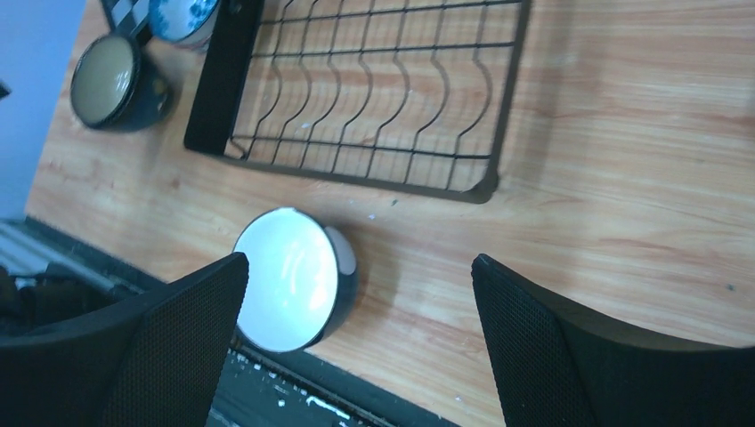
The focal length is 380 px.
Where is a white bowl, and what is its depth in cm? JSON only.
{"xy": [303, 285], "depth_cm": 33.9}
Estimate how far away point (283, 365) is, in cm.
37.3
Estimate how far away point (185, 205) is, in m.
0.460
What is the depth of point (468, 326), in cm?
29.9
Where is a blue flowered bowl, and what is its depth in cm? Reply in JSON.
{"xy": [182, 18], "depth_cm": 45.0}
